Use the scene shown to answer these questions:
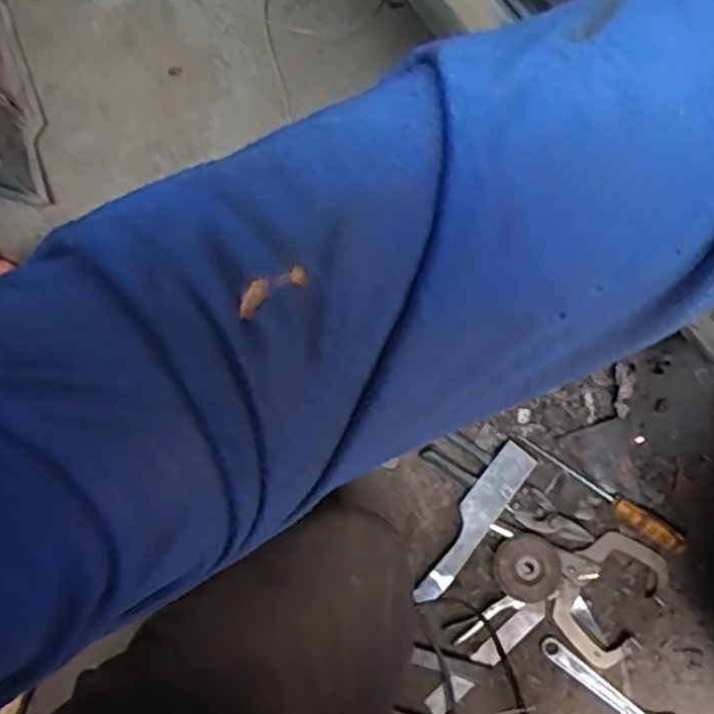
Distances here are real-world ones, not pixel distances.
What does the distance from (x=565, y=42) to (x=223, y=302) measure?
0.113 m

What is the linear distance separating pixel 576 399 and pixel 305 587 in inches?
21.13

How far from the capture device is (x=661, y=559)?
903 millimetres

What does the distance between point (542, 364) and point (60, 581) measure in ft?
0.503

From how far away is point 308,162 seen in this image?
0.184 m

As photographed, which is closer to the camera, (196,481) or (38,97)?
(196,481)

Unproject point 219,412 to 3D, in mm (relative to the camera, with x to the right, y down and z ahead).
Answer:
(-33, 13, 170)

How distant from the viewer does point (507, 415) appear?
0.973 m

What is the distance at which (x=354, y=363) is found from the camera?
0.186 meters

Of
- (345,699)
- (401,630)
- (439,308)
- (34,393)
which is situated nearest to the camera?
(34,393)

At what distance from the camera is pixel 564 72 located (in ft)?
0.604

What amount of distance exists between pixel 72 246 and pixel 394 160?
0.090 metres

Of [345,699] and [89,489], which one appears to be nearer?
[89,489]

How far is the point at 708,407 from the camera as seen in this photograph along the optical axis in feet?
3.136

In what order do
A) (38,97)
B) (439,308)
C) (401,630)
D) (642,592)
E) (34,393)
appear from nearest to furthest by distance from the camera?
(34,393) → (439,308) → (401,630) → (642,592) → (38,97)

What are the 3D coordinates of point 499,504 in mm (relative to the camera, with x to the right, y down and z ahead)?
(187, 194, 926)

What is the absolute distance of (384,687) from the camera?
60.8 cm

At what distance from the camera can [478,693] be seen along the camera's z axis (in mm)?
854

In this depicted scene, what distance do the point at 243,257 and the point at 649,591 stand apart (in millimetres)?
879

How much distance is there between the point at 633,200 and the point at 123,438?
145 millimetres

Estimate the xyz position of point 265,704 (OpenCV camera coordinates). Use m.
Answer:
(-0.073, 0.275, 0.550)

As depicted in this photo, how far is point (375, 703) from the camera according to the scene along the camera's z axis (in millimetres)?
593
